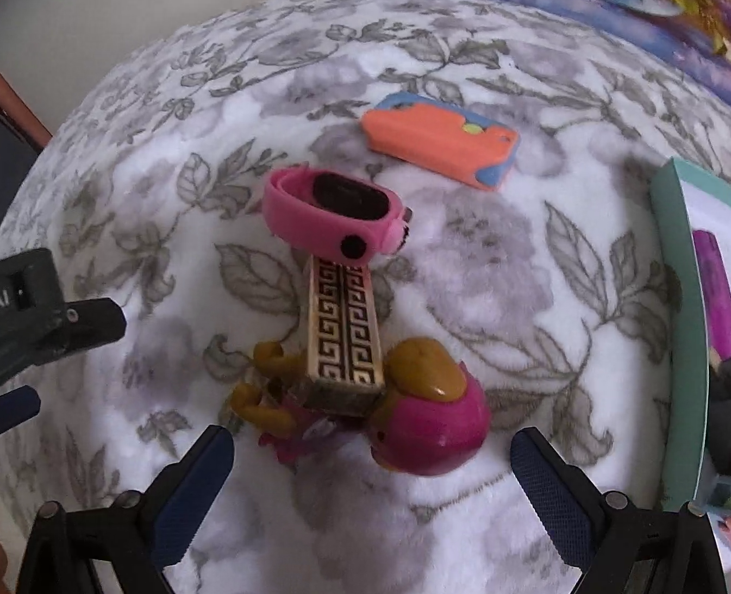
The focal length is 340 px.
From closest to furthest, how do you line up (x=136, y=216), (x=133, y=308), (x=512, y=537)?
(x=512, y=537) → (x=133, y=308) → (x=136, y=216)

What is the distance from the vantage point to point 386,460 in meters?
0.089

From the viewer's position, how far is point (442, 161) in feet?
0.446

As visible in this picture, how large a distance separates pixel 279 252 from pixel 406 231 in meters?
0.061

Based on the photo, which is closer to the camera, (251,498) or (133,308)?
(251,498)

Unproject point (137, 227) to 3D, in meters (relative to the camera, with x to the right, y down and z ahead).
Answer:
(-0.144, -0.048, 0.174)

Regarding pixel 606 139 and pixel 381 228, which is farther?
pixel 606 139

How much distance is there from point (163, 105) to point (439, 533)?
0.373 meters

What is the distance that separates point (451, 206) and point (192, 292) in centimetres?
12.7

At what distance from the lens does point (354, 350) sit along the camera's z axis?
8.5cm

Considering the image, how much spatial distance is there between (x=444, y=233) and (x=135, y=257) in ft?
0.565

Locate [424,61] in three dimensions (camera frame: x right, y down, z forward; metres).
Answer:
(0.039, -0.161, 0.184)

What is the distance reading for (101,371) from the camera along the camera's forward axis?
0.142 m

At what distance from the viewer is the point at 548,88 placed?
0.164 meters

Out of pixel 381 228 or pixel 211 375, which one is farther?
pixel 211 375

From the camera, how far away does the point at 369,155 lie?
0.522ft

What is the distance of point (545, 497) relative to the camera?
0.238ft

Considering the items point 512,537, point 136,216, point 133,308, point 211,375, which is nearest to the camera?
point 512,537

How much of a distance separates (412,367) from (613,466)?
0.096 meters

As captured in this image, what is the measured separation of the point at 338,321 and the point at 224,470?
0.211 ft

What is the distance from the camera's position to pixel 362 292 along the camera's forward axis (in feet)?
0.334

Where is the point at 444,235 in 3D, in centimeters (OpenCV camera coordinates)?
(3.3, -2.6, 13.6)

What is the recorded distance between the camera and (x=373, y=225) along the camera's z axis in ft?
0.333
